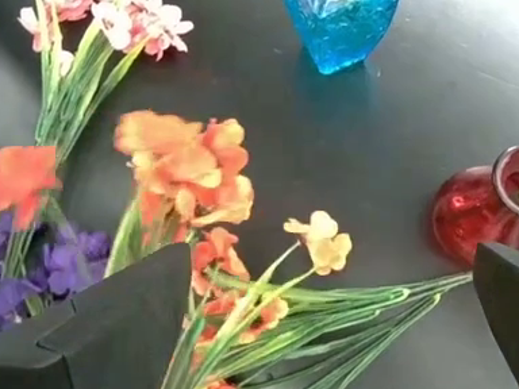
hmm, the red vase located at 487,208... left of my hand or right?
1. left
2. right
2
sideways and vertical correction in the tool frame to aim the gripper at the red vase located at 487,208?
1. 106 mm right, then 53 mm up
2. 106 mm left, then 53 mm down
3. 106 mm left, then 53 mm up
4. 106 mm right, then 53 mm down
4
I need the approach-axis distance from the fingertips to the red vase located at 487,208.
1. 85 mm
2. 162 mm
2
